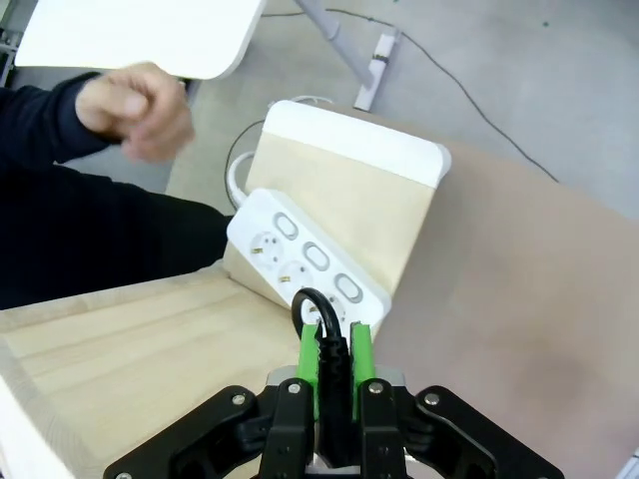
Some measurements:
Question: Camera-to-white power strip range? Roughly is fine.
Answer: around 344 millimeters

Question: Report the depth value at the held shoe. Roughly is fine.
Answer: not in the image

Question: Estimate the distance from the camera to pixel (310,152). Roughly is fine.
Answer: around 375 millimeters

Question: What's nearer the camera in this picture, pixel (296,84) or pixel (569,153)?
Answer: pixel (569,153)

